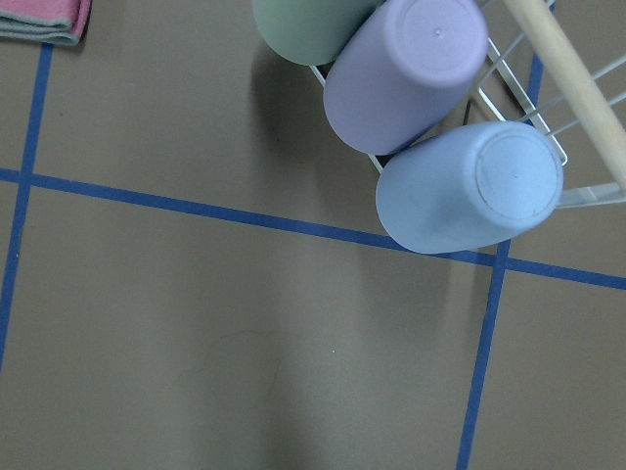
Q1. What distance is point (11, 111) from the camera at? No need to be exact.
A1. 37 cm

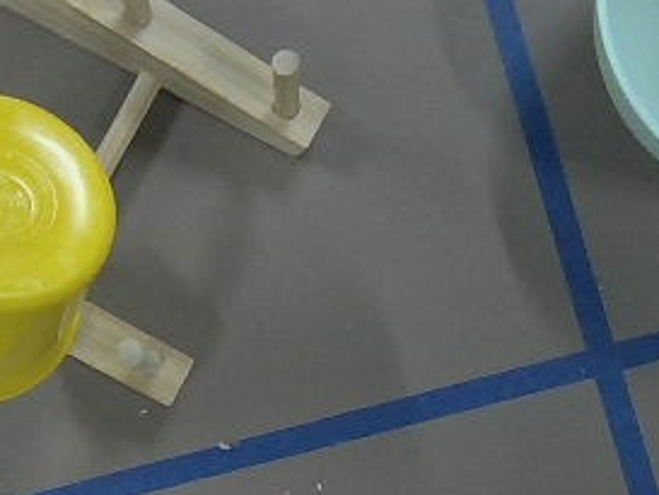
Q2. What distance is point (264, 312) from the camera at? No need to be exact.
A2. 39 cm

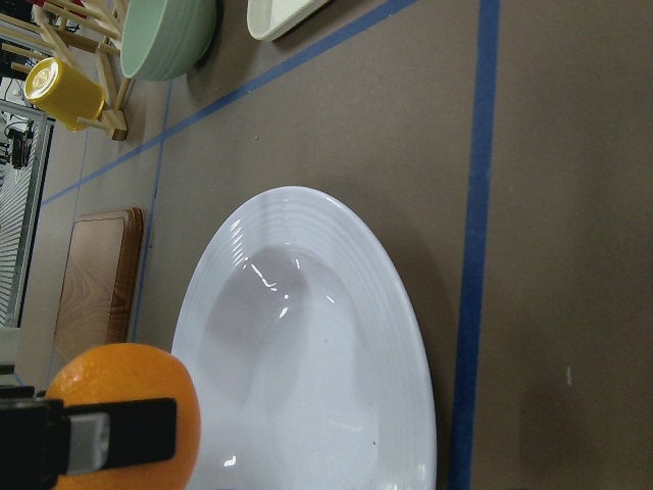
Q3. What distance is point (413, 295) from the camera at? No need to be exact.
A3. 21 cm

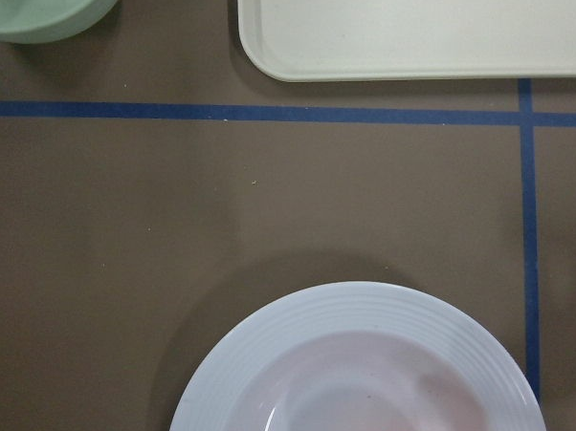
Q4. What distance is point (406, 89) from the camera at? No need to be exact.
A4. 30 cm

